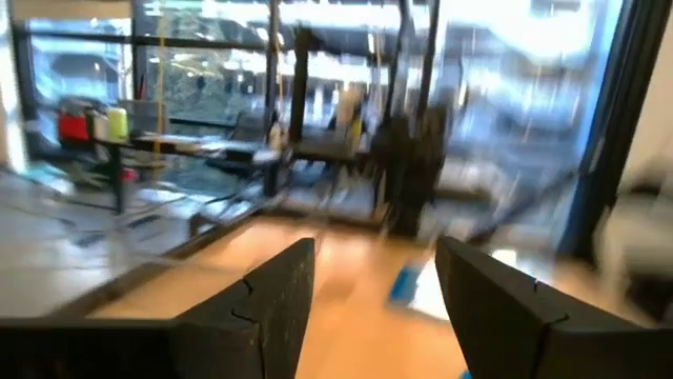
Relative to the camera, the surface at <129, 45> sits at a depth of 334.4 cm.
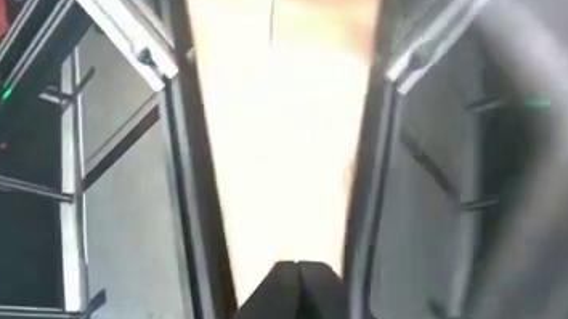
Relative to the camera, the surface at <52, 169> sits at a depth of 197.5 cm.
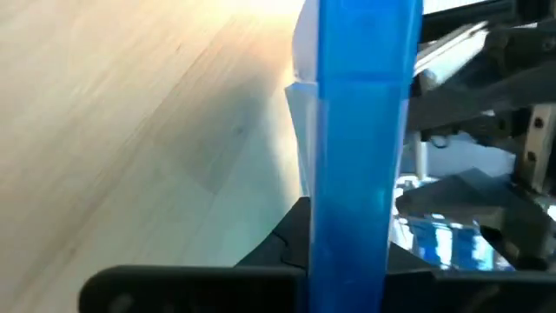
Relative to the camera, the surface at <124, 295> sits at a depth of 3.5 cm.
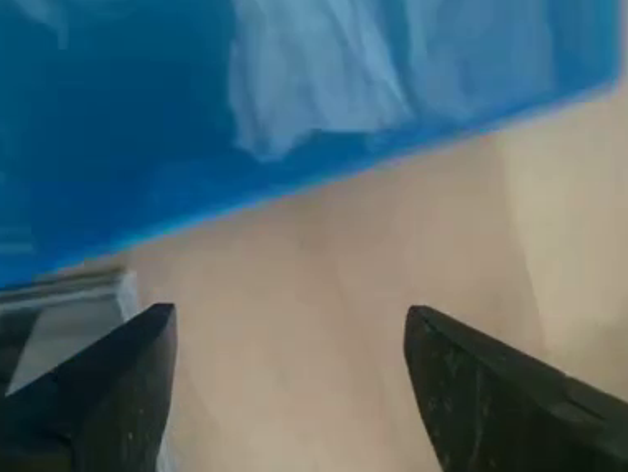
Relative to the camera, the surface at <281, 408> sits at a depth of 14.4 cm.
